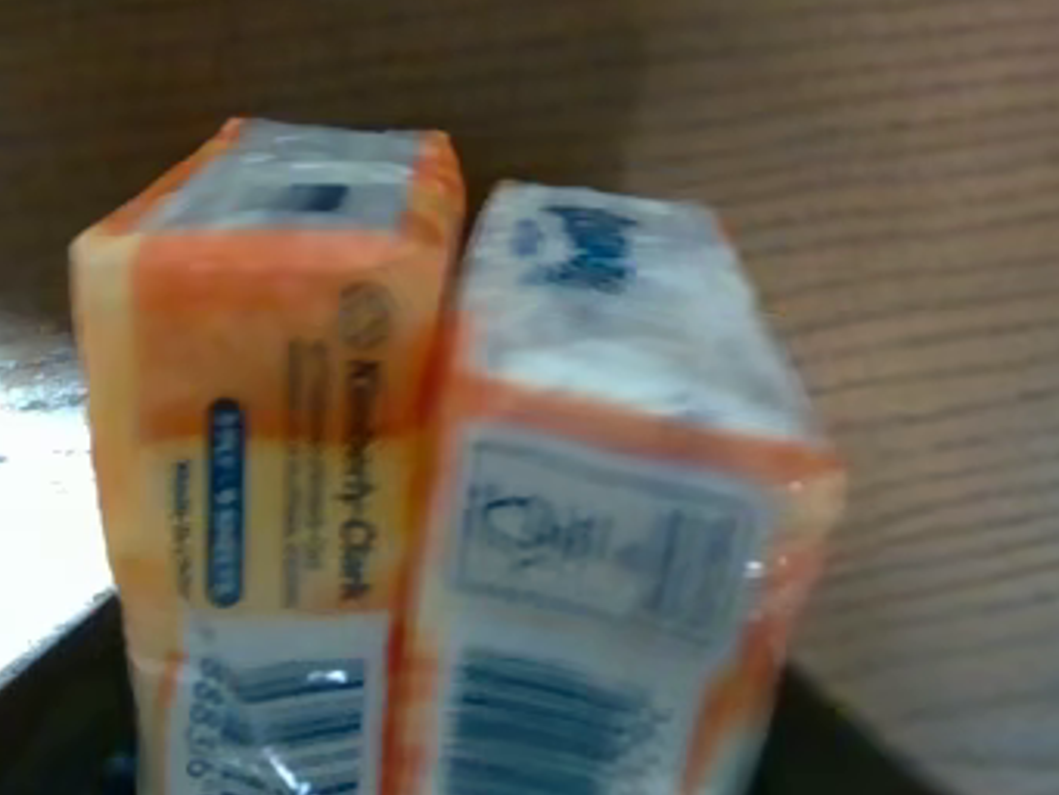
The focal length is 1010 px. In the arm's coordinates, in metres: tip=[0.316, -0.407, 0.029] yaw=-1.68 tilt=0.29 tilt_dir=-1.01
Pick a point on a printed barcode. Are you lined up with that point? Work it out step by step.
Printed barcode: at (551, 734)
Going straight down, the gripper lands at: (325, 466)
Error right in the image ≈ 0.003 m
Error up in the image ≈ 0.014 m, ignoring height (the point only appears below the landing spot because of the viewpoint)
Image right, in the arm's axes = (cos(yaw), sin(yaw)) = (cos(-1.68), sin(-1.68)) = (-0.109, -0.994)
Image up, in the arm's axes = (-sin(yaw), cos(yaw)) = (0.994, -0.109)
Move = error right × image right + error up × image up = 0.003 × (-0.109, -0.994) + 0.014 × (0.994, -0.109) = (0.014, -0.005) m
New position = tip + move = (0.316, -0.407) + (0.014, -0.005) = (0.330, -0.412) m
Distance to move = √(0.014² + (-0.005)²) = 0.015 m
Lined up (within 0.02 m)? 0.015 < 0.02, so yes
